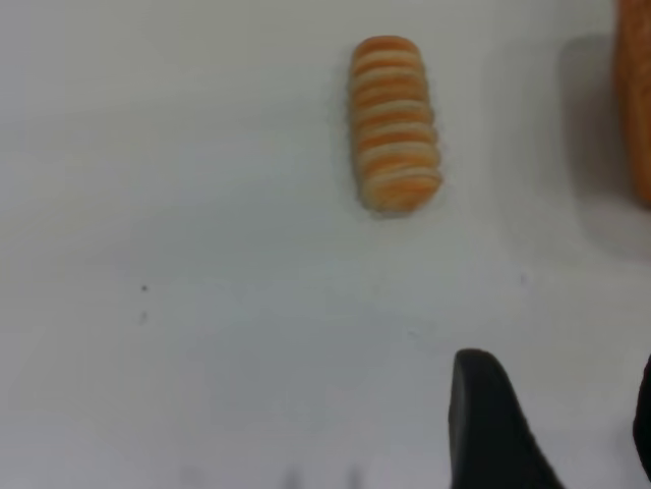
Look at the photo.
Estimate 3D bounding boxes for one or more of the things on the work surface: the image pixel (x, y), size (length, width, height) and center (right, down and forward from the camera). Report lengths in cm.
orange striped bread roll: [397, 156], [14.0, 5.9, 3.9], [5.0, -8.9, 47.9] cm

